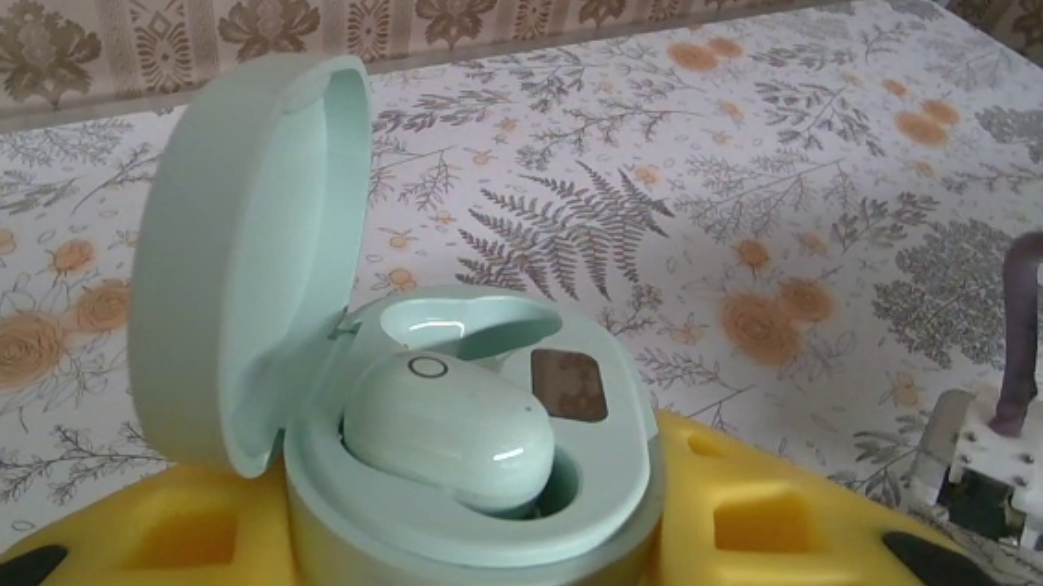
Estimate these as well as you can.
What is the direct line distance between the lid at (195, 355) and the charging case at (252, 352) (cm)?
A string stretched from the lid at (195, 355) to the charging case at (252, 352) would measure 2.1 cm.
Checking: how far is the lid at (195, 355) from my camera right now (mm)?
The distance from the camera to the lid at (195, 355) is 60 mm.
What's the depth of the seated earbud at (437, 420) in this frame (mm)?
The seated earbud at (437, 420) appears at a camera distance of 67 mm.
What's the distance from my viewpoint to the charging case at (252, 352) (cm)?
The charging case at (252, 352) sits 8.0 cm from the camera.
